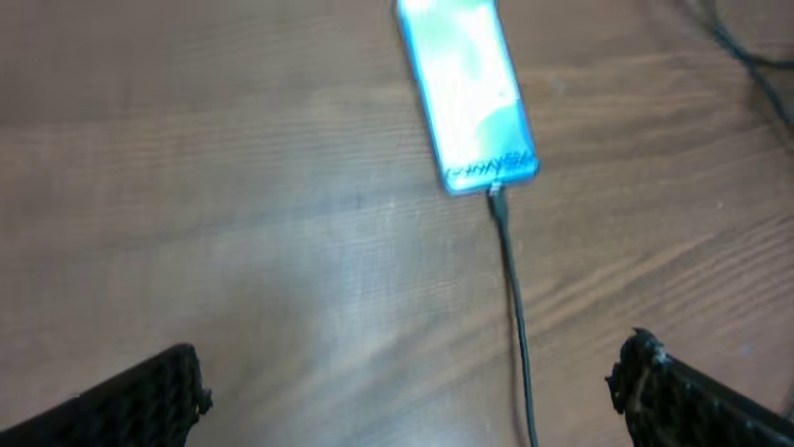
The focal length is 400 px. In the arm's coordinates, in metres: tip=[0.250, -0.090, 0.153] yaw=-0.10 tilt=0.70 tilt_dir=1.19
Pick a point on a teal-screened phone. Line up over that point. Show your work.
Teal-screened phone: pixel (468, 93)
Going straight down, the gripper lands at: (335, 332)
Gap right in the picture ≈ 0.088 m
Gap up in the picture ≈ 0.168 m
Picture right, in the arm's axes = (cos(yaw), sin(yaw)) = (cos(-0.10), sin(-0.10)) = (0.995, -0.100)
Picture up, in the arm's axes = (-sin(yaw), cos(yaw)) = (0.100, 0.995)
Move = gap right * picture right + gap up * picture up = 0.088 * (0.995, -0.100) + 0.168 * (0.100, 0.995) = (0.104, 0.158) m
Goal = tip + move = (0.250, -0.090) + (0.104, 0.158) = (0.354, 0.068) m
Distance to move = sqrt(0.104^2 + 0.158^2) = 0.189 m
Lined up to begin with (within 0.02 m)? 0.189 >= 0.02, so no
